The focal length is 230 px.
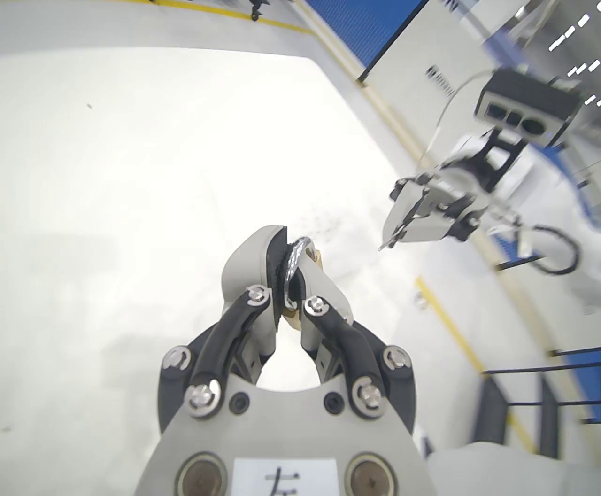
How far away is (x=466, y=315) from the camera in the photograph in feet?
6.619

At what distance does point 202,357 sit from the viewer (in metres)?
0.065

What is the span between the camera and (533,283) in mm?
2589

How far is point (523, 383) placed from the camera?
2.120 metres

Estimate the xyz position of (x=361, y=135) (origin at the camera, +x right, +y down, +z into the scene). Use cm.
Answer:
(18.3, -29.4, 57.9)

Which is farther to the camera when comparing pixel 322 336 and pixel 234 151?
pixel 234 151

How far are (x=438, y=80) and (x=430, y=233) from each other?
120.06 inches

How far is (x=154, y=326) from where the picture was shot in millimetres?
204

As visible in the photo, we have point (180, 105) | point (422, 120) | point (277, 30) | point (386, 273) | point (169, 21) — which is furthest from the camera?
point (422, 120)

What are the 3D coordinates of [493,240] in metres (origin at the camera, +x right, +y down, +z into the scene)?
(2.478, -0.096, 2.638)

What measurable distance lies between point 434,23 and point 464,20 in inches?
10.88

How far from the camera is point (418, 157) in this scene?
2753 millimetres

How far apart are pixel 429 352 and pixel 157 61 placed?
6.651ft

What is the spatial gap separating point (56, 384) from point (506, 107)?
1.429ft

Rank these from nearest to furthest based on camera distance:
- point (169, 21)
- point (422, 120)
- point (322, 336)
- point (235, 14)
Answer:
1. point (322, 336)
2. point (169, 21)
3. point (235, 14)
4. point (422, 120)

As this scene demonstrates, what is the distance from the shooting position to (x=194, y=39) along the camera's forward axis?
139.3cm

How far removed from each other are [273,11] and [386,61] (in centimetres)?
134.5

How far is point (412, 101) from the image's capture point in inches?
99.37

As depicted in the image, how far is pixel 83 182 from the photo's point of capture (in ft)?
0.689

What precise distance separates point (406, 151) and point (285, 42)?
71.83 inches

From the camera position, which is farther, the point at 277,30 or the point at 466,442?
the point at 277,30

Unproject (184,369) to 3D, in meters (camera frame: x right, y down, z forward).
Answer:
(-0.031, 0.036, 0.064)

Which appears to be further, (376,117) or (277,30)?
(376,117)
